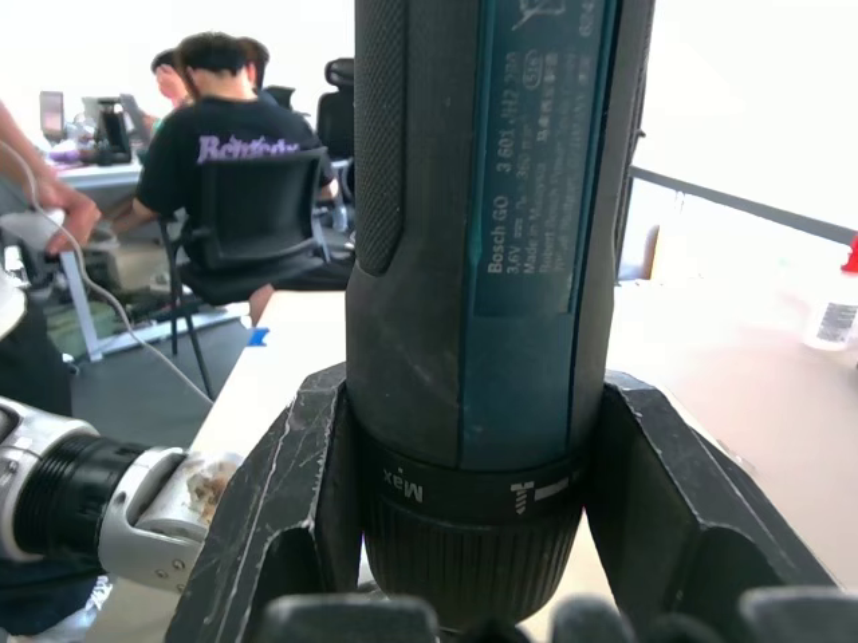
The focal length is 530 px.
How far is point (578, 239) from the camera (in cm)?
6.1
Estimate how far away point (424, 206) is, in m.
0.061
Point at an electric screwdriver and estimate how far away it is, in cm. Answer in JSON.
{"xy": [492, 168], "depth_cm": 5.8}
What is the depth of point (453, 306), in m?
0.062
